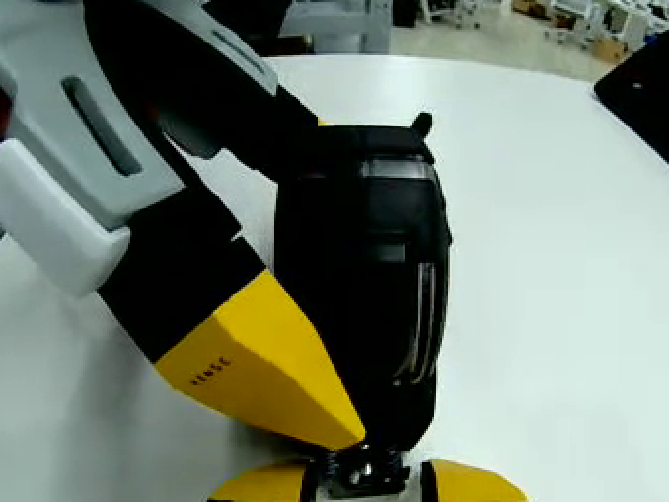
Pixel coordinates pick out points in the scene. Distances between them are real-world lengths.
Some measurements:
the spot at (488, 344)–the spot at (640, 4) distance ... 540.1 cm
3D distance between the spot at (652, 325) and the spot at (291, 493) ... 19.2 cm
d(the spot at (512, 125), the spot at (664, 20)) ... 508.6 cm
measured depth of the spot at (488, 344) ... 16.5 cm
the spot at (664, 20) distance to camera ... 305.7 cm
